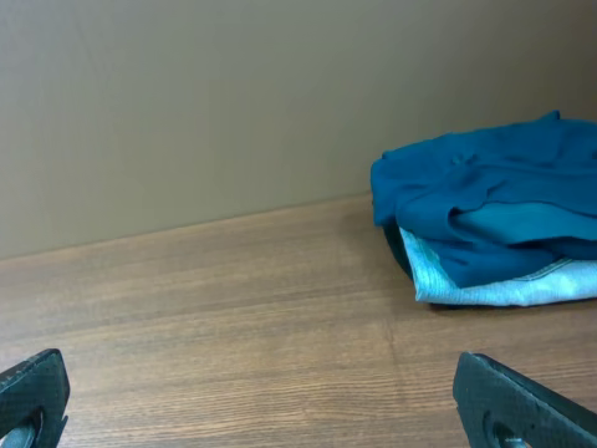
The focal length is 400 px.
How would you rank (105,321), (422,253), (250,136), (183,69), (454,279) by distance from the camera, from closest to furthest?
1. (454,279)
2. (422,253)
3. (105,321)
4. (183,69)
5. (250,136)

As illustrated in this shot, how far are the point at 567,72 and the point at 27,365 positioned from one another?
2.214 ft

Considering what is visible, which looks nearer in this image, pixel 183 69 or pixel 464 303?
pixel 464 303

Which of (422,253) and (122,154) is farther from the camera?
(122,154)

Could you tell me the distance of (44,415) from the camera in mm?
81

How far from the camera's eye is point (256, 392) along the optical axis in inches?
12.96

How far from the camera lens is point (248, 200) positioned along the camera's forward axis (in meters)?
0.627

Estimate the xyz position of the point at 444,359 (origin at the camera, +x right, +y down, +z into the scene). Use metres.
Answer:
(0.116, 0.108, 0.331)

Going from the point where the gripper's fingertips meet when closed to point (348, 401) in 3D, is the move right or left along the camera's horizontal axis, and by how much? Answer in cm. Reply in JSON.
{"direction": "right", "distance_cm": 4.5}

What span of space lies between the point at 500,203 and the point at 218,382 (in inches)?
11.48

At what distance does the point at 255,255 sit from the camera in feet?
1.722

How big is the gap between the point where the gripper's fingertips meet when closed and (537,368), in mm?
291

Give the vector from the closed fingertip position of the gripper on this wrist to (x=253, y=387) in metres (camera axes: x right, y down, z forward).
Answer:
(-0.031, 0.102, 0.239)

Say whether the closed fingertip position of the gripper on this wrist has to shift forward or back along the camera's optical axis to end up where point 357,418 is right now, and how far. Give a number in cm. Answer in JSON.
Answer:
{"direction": "forward", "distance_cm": 20.0}

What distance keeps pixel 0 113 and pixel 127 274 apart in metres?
0.289

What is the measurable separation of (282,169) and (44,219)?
0.394 m

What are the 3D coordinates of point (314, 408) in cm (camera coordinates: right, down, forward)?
(1.1, 14.0, 30.7)

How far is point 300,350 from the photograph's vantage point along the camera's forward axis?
0.363m

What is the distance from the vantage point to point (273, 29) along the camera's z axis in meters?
0.504

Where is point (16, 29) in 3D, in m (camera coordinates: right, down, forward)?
(-0.356, -0.247, 0.481)

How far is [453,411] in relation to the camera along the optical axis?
0.289 meters

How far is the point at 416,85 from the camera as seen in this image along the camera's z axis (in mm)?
554

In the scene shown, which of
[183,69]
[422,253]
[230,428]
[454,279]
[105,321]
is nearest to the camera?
[230,428]

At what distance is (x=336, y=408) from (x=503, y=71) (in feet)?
1.595

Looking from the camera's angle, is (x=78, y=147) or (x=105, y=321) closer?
(x=105, y=321)

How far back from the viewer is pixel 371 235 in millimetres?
518

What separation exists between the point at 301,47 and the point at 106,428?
1.543 ft
